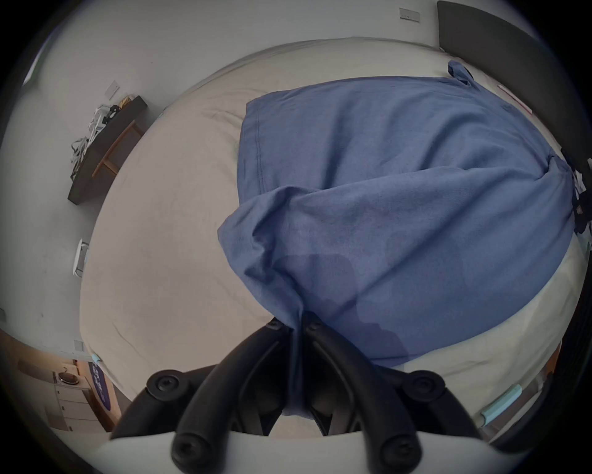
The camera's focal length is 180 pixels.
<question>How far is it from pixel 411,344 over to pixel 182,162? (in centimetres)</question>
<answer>35.4</answer>
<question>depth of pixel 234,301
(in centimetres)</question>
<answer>11.9</answer>
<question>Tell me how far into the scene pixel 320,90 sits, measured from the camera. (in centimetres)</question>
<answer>19.6</answer>
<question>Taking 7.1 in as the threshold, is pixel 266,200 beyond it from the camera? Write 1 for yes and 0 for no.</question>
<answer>0</answer>
